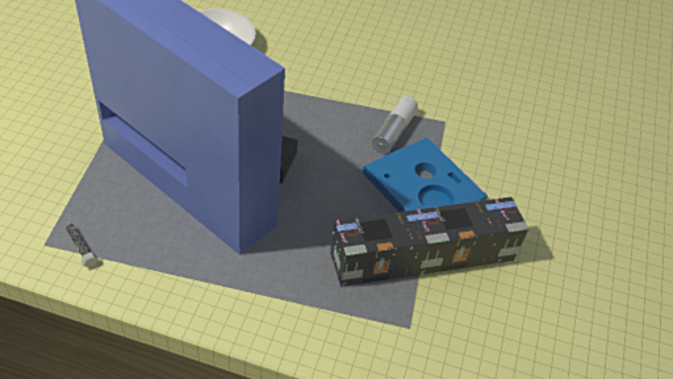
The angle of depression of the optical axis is 47 degrees.
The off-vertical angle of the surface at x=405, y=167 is 90 degrees.
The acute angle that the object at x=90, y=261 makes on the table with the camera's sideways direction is 55 degrees.
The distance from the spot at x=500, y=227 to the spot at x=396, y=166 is 13 cm.
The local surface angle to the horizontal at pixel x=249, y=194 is 90 degrees.
